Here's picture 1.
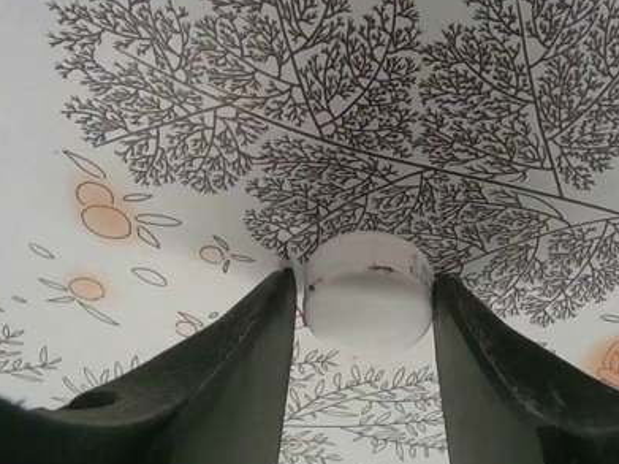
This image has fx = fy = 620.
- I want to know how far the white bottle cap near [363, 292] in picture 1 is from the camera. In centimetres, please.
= 13.4
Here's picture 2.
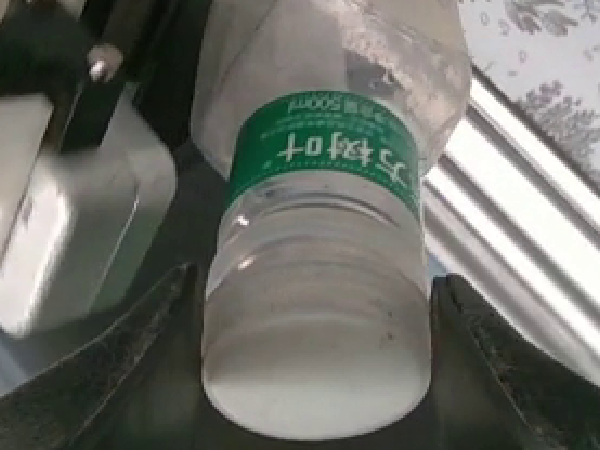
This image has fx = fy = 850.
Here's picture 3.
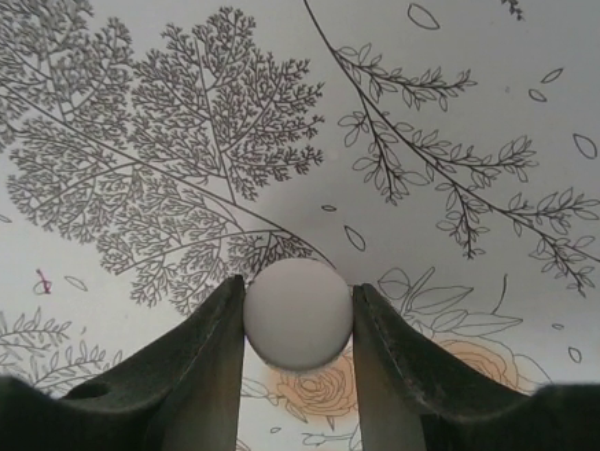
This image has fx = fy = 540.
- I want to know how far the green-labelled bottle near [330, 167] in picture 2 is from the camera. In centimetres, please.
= 15.6
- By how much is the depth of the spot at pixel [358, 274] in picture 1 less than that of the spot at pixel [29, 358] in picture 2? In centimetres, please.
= 56.6
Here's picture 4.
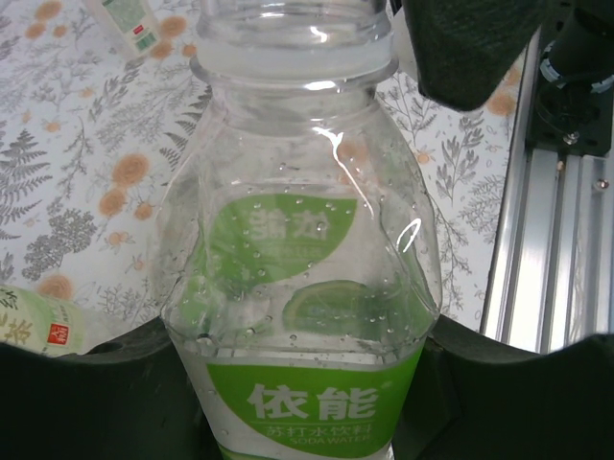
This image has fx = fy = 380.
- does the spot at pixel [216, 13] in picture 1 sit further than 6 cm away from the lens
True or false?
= true
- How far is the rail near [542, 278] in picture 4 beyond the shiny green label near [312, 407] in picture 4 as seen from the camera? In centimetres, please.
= 23.0
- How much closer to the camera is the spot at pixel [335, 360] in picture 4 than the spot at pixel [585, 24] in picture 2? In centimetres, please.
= 28.6
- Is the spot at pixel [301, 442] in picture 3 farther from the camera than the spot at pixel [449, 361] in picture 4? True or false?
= true
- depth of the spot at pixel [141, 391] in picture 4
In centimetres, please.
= 6.1
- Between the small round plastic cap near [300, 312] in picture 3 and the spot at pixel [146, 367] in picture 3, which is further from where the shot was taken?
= small round plastic cap near [300, 312] in picture 3
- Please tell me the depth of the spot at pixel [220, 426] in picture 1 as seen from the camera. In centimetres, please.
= 7.9
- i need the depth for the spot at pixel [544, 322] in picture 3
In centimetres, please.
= 15.2
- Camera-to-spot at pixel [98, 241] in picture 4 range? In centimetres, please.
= 37.4
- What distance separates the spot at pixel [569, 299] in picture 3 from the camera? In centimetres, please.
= 14.8
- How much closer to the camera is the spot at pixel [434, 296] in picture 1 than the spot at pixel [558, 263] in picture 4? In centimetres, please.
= 17.6
